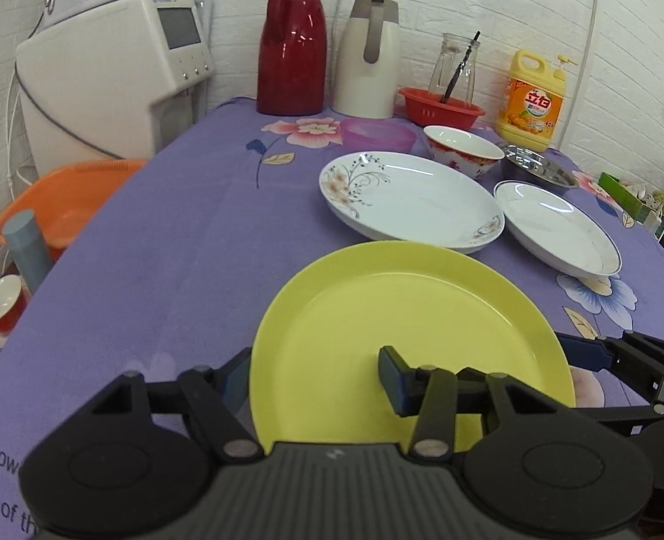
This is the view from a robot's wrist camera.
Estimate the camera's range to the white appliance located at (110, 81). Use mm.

430

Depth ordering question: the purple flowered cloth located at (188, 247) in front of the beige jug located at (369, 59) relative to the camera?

Yep.

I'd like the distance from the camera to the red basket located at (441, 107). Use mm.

523

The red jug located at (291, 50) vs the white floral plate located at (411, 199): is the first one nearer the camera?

Nope.

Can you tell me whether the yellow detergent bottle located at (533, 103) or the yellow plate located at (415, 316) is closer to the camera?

yellow plate

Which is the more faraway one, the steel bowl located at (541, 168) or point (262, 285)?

steel bowl located at (541, 168)

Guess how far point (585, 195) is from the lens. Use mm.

461

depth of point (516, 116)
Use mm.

598

